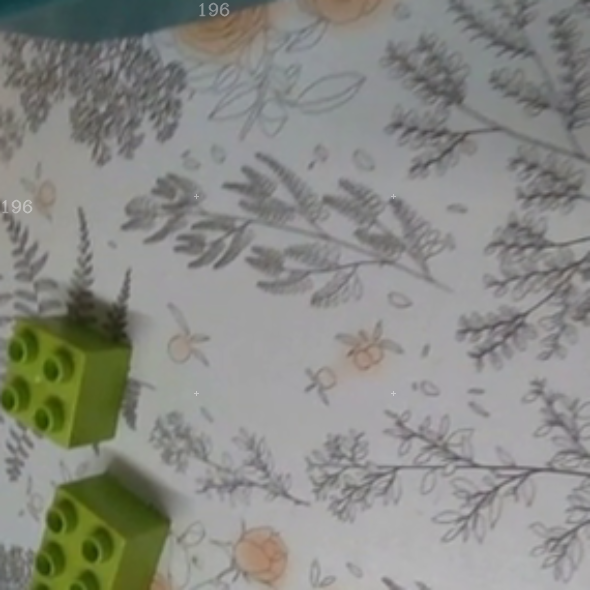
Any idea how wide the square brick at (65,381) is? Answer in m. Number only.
0.037
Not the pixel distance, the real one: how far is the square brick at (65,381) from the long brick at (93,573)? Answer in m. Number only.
0.058
